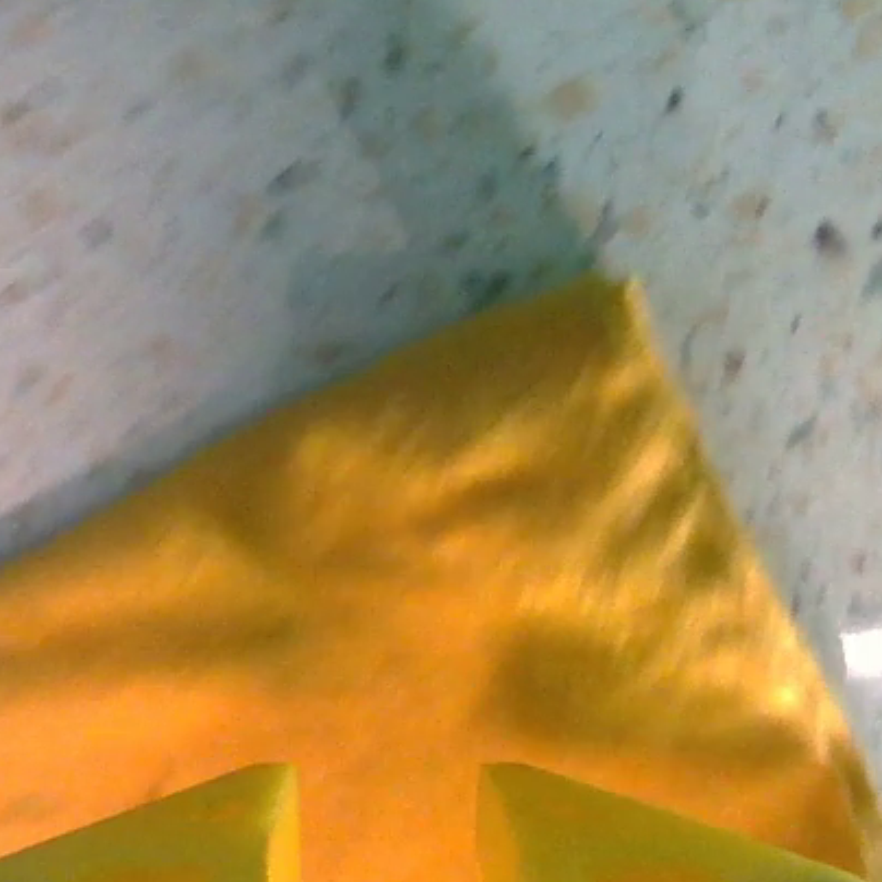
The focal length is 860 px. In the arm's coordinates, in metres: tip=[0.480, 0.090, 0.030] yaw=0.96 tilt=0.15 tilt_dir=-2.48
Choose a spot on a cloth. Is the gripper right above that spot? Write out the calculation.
Cloth: at (474, 555)
Where the gripper would land: (399, 736)
Gap right in the image: about 0.008 m
Gap up in the image: about 0.027 m
Image right, in the arm's axes = (cos(yaw), sin(yaw)) = (cos(0.96), sin(0.96)) = (0.574, 0.819)
Image up, in the arm's axes = (-sin(yaw), cos(yaw)) = (-0.819, 0.574)
Move = gap right * image right + gap up * image up = 0.008 * (0.574, 0.819) + 0.027 * (-0.819, 0.574) = (-0.018, 0.022) m
Goal = tip + move = (0.480, 0.090) + (-0.018, 0.022) = (0.462, 0.112) m
Length of the move = sqrt((-0.018)^2 + 0.022^2) = 0.028 m
Lined up (within 0.02 m)? 0.028 >= 0.02, so no
